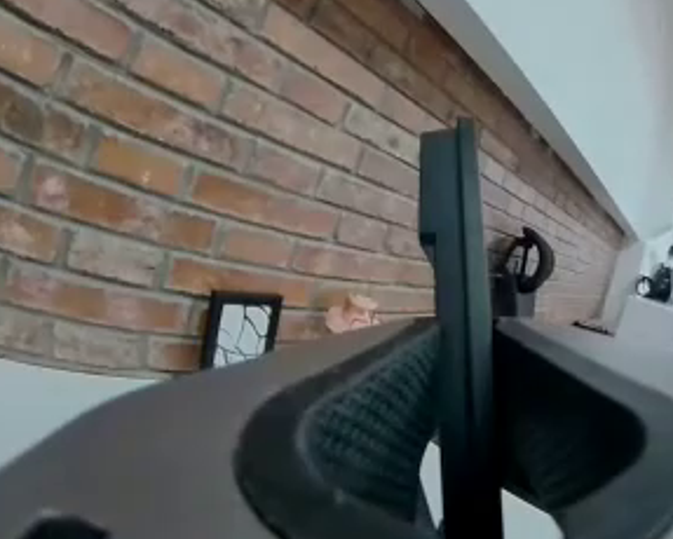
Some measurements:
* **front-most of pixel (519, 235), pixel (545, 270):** Pixel (545, 270)
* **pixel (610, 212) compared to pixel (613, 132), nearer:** Pixel (613, 132)
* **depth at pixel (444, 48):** 57.6cm
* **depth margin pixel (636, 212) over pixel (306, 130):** 113.4cm
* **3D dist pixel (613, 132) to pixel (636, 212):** 103.0cm
